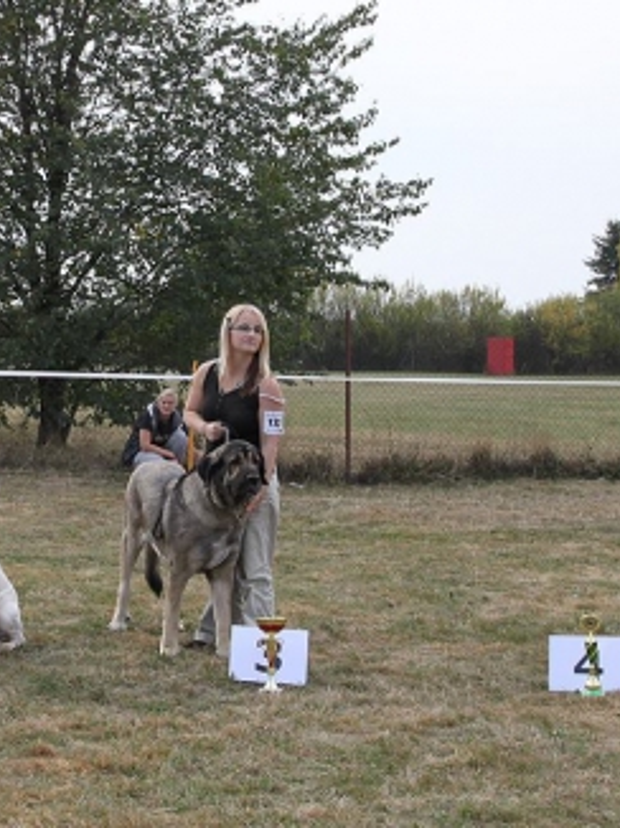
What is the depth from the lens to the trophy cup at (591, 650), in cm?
493.4
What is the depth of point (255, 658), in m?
5.05
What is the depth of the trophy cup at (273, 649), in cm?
493.4
